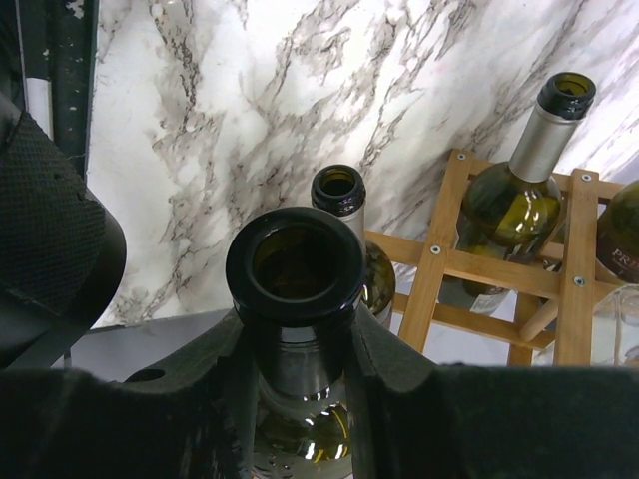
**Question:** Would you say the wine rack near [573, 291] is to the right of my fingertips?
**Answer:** yes

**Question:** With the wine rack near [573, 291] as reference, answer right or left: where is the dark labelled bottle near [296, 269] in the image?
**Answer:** left

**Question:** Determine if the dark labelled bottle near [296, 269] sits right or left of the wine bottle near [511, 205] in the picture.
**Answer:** left

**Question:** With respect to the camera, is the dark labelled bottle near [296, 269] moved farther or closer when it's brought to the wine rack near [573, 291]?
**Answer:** farther

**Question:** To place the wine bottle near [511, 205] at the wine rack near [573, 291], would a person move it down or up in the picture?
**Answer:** down

